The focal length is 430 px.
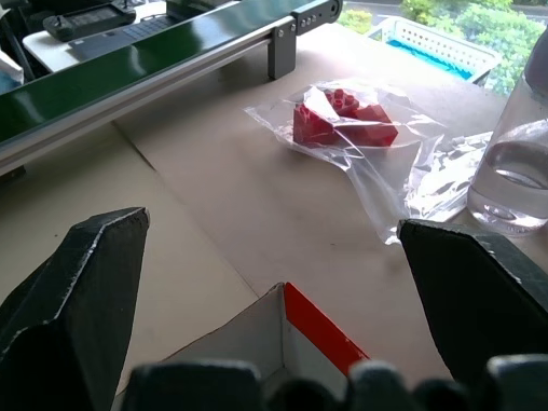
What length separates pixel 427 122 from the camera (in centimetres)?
43.9

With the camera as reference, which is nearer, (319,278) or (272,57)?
(319,278)

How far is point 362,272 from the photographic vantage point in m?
0.308

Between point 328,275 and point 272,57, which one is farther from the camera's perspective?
point 272,57

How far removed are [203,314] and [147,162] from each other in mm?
185

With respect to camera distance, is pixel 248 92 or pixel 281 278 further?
pixel 248 92

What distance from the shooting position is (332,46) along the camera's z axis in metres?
0.595

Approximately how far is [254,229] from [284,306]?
0.136m

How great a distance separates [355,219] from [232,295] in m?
0.122

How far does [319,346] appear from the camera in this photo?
0.196 metres

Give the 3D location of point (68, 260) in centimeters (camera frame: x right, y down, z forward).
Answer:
(-3.3, 0.9, 6.5)

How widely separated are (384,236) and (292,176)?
0.334 feet

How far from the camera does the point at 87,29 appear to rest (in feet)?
2.445

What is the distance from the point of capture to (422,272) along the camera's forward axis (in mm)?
95

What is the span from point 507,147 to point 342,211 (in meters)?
0.126

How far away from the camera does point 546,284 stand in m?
0.066

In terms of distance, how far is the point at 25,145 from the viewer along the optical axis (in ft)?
1.084

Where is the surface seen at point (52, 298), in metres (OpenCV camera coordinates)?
(-0.032, 0.013, 0.058)

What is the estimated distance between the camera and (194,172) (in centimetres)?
39.1

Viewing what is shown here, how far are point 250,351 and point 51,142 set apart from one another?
0.257 meters

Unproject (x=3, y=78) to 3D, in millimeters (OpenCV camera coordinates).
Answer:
(-487, -230, 731)
